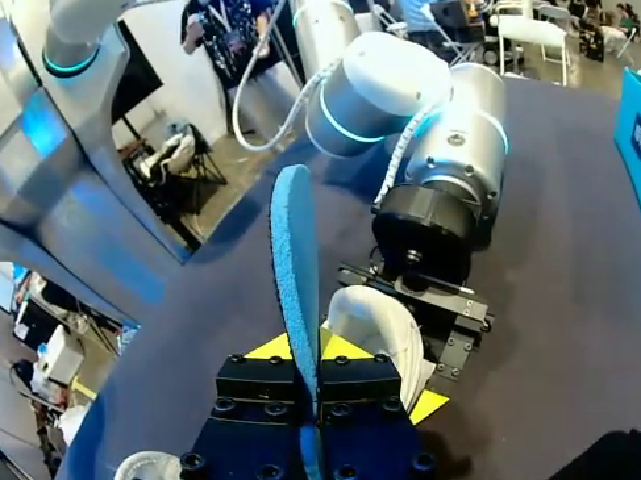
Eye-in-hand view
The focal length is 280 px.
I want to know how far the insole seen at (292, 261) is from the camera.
Roughly 0.083 m
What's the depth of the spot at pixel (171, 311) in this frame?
Roughly 0.352 m
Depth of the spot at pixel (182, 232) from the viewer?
Roughly 1.265 m
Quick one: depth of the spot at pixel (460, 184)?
Roughly 0.208 m
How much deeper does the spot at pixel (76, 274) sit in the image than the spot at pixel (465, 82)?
Roughly 0.251 m
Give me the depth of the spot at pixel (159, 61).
Roughly 1.984 m
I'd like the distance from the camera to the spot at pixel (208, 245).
Roughly 0.418 m
